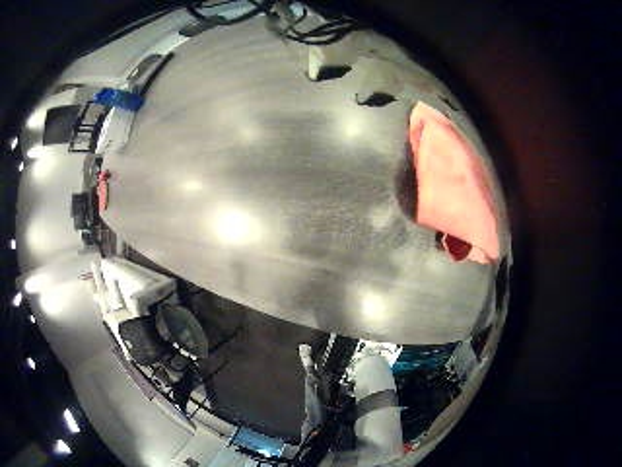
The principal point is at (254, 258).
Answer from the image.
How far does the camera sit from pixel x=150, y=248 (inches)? Maybe 13.9 inches.
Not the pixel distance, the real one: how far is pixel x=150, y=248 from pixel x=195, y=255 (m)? Around 0.184 meters.
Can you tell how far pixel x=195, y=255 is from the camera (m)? It's roughly 0.284 meters from the lens.
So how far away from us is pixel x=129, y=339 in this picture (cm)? Roughly 78.6 centimeters from the viewpoint.
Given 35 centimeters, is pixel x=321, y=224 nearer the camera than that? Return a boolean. True
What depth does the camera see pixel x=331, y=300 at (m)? About 0.195 meters.
